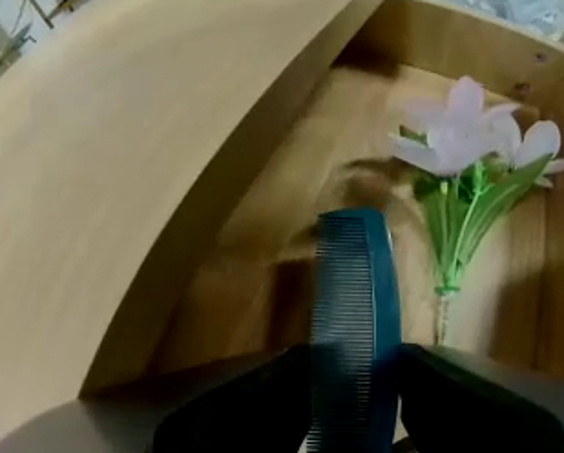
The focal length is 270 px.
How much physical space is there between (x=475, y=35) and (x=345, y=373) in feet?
0.808

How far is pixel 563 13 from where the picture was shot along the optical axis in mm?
701

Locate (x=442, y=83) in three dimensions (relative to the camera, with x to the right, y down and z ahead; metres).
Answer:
(0.133, -0.126, 0.194)

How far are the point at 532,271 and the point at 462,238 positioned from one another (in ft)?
0.192

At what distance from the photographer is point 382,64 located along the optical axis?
21.3cm

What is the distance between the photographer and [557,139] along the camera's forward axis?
9.5 cm

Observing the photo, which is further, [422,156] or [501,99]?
[501,99]

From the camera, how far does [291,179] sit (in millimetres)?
182

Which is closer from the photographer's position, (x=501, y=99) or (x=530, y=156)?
(x=530, y=156)

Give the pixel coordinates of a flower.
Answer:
[477, 150]

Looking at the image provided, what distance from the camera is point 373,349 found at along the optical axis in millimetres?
93

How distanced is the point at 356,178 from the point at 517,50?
0.560 feet

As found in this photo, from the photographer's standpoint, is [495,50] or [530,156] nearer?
[530,156]

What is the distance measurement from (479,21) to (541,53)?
57 mm

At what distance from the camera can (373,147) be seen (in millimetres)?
179

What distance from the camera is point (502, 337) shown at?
11.5cm

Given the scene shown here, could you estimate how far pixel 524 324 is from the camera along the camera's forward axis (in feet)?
0.373

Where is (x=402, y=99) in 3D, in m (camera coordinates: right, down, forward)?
(0.092, -0.103, 0.193)

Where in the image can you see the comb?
(355, 276)
